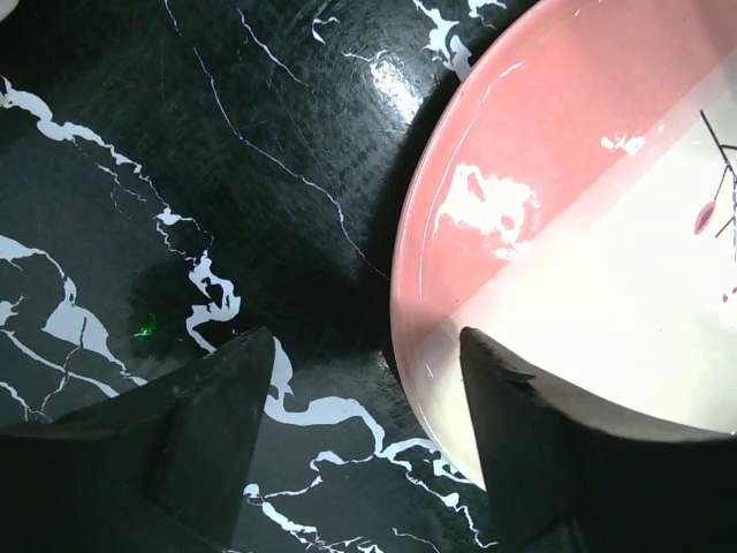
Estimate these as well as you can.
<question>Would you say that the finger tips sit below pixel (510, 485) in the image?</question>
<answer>no</answer>
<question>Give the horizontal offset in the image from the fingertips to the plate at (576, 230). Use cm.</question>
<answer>right 7.4 cm</answer>
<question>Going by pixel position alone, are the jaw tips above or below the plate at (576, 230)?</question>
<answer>below</answer>
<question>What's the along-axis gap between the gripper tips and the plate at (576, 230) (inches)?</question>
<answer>1.3 in</answer>
